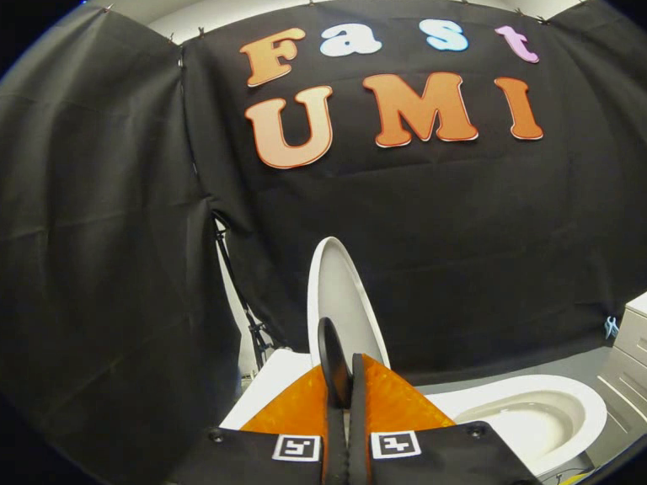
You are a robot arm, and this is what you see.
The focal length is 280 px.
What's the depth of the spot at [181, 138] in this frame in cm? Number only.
97.8

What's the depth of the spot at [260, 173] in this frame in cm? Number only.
104.0

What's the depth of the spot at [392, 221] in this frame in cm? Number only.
95.3

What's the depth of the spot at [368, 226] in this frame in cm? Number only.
97.7

